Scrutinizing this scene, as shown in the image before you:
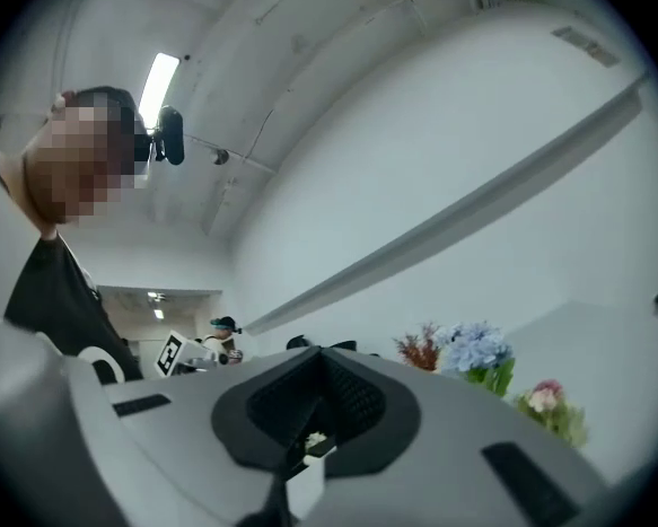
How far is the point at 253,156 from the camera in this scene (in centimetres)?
169.5

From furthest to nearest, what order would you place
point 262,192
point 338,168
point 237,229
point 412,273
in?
point 237,229
point 262,192
point 338,168
point 412,273

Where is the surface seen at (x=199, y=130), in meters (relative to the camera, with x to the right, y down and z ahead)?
(-1.333, -1.392, 1.231)

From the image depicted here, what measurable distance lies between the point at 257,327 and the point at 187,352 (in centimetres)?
237.7

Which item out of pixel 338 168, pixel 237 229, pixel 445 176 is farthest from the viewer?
pixel 237 229

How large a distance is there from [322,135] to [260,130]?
65.5 centimetres

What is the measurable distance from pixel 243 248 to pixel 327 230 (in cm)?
168.0

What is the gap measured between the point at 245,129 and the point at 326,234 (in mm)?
1505

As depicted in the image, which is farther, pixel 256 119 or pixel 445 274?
pixel 256 119

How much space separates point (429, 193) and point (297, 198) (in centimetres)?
118.8

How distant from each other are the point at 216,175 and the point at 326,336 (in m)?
2.383

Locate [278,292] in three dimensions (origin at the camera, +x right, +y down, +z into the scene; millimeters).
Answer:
(-515, 298, 1670)

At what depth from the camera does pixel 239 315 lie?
236.2cm

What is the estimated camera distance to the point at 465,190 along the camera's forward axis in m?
0.693

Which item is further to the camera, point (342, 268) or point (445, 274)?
point (342, 268)

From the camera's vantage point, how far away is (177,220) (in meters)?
2.211

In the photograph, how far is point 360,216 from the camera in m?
1.109

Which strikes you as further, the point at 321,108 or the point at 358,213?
the point at 321,108

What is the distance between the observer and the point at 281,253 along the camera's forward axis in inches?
66.33

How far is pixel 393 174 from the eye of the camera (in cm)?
96.8

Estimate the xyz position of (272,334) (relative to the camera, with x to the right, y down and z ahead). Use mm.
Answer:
(-707, 894, 1983)

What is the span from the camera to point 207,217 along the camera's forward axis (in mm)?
2419

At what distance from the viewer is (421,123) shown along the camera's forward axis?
2.760 ft
